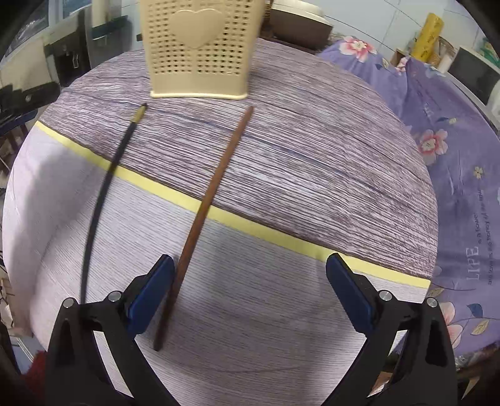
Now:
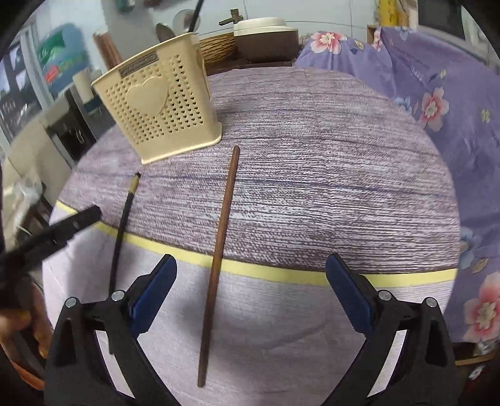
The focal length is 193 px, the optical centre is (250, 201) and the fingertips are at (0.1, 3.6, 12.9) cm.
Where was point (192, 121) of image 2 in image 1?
[228, 68]
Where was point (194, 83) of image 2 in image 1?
[249, 33]
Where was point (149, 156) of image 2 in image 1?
[163, 90]
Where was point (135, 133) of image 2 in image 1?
[158, 61]
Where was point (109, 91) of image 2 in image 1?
[154, 6]
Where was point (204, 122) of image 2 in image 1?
[240, 74]
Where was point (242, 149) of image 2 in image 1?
[268, 114]
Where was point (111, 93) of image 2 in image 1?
[155, 9]
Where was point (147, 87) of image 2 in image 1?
[199, 17]
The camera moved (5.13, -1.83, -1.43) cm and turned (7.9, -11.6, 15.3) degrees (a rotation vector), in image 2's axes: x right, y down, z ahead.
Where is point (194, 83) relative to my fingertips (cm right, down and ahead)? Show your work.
In image 1: (249, 33)
Lens distortion: significant, but it mostly cancels in the depth
Corrected for the turn = (249, 33) rotated by (-7.9, 11.6, -15.3) degrees = (249, 76)
Disparity in x = 249 − 194 = 55 px
Pixels from centre = 249 − 250 = -1 px
Depth = (focal length × move right − pixels from centre × move ahead) / disparity = (193 × 5.13 − (-1) × (-1.43)) / 55 = (990.09 − 1.43) / 55 = 988.66 / 55 = 18.0 cm
Right of the camera ≈ -6.3 cm
Down from the camera ≈ -13.2 cm
Offset = (right, down, depth) − fingertips = (-6.3, -13.2, 18.0) − (0.1, 3.6, 12.9) = (-6.4, -16.8, 5.1) cm
Between the fingers? no
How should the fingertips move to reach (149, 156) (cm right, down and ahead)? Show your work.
In image 1: (163, 90)
Lens distortion: too large to triangulate
Depth by eye ≈ 25.5 cm
Right of the camera ≈ -15.2 cm
Down from the camera ≈ -6.8 cm
Offset = (right, down, depth) − fingertips = (-15.2, -6.8, 25.5) − (0.1, 3.6, 12.9) = (-15.3, -10.4, 12.6) cm
Between the fingers? no
